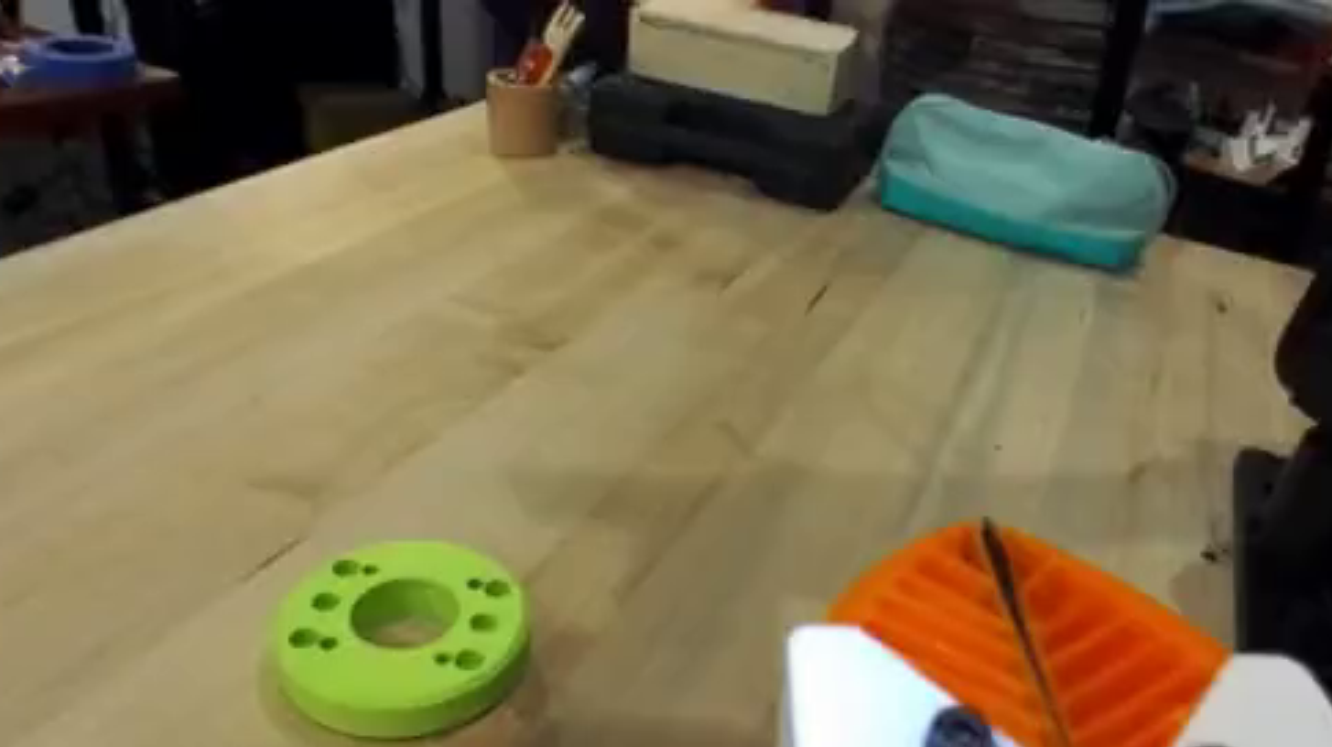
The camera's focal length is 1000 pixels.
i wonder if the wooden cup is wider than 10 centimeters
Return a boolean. false
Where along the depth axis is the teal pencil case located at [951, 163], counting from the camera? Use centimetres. approx. 81.7 centimeters
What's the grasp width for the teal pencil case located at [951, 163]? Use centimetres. approx. 9.9 centimeters
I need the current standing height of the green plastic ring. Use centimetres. approx. 2.1 centimeters
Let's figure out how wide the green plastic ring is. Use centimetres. approx. 8.5 centimeters
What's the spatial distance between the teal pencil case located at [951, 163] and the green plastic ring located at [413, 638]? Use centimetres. approx. 62.5 centimeters
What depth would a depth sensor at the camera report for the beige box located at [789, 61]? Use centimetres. approx. 83.8 centimeters
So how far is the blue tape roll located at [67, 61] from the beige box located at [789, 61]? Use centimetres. approx. 94.2 centimeters
